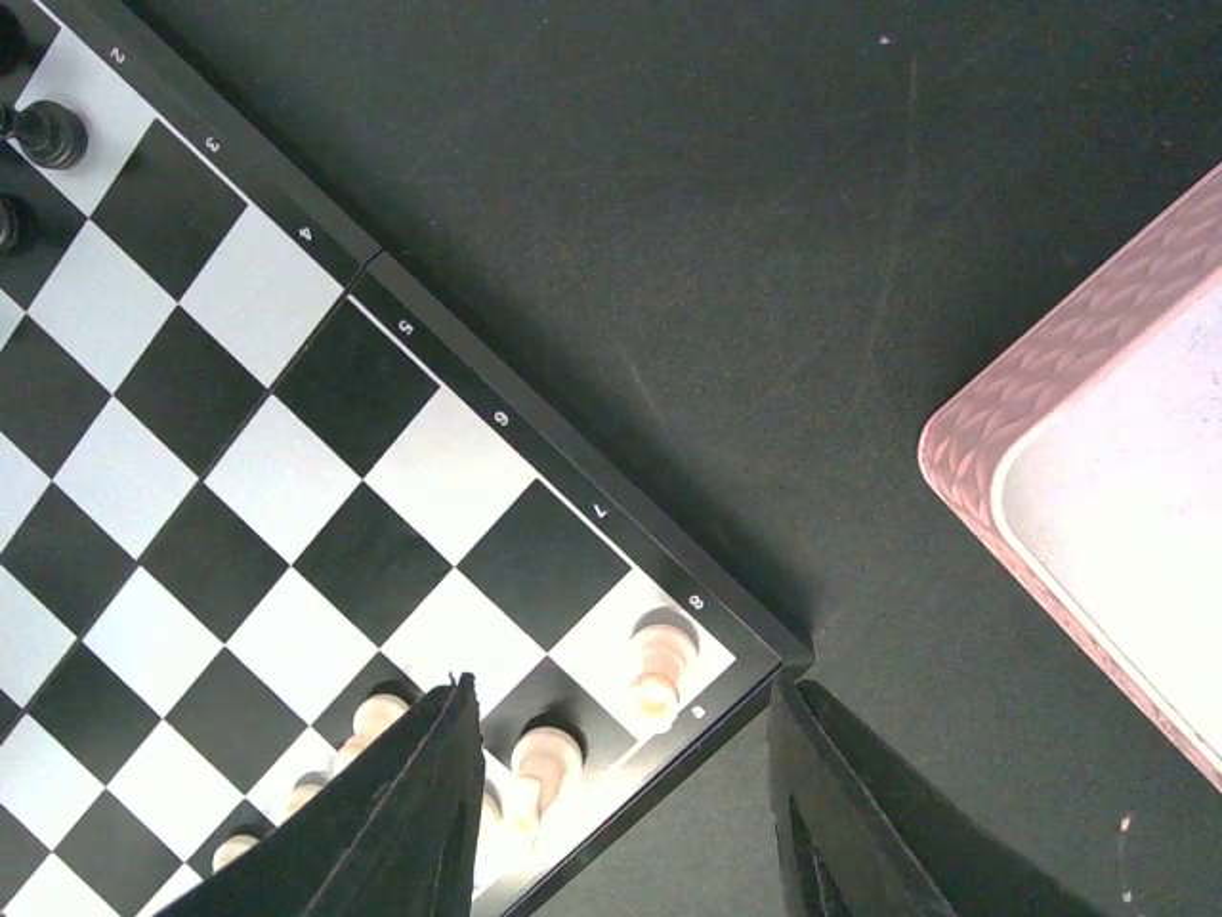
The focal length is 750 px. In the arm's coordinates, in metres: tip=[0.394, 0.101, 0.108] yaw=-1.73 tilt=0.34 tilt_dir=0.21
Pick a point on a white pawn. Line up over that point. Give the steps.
White pawn: at (663, 650)
Where the gripper would land: (668, 554)
Gap right in the picture: about 0.000 m
Gap up in the picture: about -0.020 m
Picture right, in the arm's axes = (cos(yaw), sin(yaw)) = (cos(-1.73), sin(-1.73)) = (-0.159, -0.987)
Picture up, in the arm's axes = (-sin(yaw), cos(yaw)) = (0.987, -0.159)
Move = gap right * picture right + gap up * picture up = 0.000 * (-0.159, -0.987) + (-0.020) * (0.987, -0.159) = (-0.020, 0.003) m
Goal = tip + move = (0.394, 0.101) + (-0.020, 0.003) = (0.374, 0.104) m
Distance to move = sqrt((-0.020)^2 + 0.003^2) = 0.02022 m
Lined up to begin with (within 0.02 m)? 0.02022 >= 0.02, so no
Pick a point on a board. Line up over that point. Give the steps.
Board: at (287, 497)
Where the gripper would land: (668, 554)
Gap right in the picture: about -0.096 m
Gap up in the picture: about 0.012 m
Picture right, in the arm's axes = (cos(yaw), sin(yaw)) = (cos(-1.73), sin(-1.73)) = (-0.159, -0.987)
Picture up, in the arm's axes = (-sin(yaw), cos(yaw)) = (0.987, -0.159)
Move = gap right * picture right + gap up * picture up = -0.096 * (-0.159, -0.987) + 0.012 * (0.987, -0.159) = (0.027, 0.093) m
Goal = tip + move = (0.394, 0.101) + (0.027, 0.093) = (0.421, 0.194) m
Distance to move = sqrt(0.027^2 + 0.093^2) = 0.097 m
Lined up to begin with (within 0.02 m)? 0.097 >= 0.02, so no
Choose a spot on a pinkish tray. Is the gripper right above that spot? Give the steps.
Pinkish tray: at (1075, 457)
Where the gripper would land: (668, 554)
Gap right in the picture: about 0.094 m
Gap up in the picture: about 0.021 m
Picture right, in the arm's axes = (cos(yaw), sin(yaw)) = (cos(-1.73), sin(-1.73)) = (-0.159, -0.987)
Picture up, in the arm's axes = (-sin(yaw), cos(yaw)) = (0.987, -0.159)
Move = gap right * picture right + gap up * picture up = 0.094 * (-0.159, -0.987) + 0.021 * (0.987, -0.159) = (0.006, -0.096) m
Goal = tip + move = (0.394, 0.101) + (0.006, -0.096) = (0.400, 0.005) m
Distance to move = sqrt(0.006^2 + (-0.096)^2) = 0.096 m
Lined up (within 0.02 m)? 0.096 >= 0.02, so no
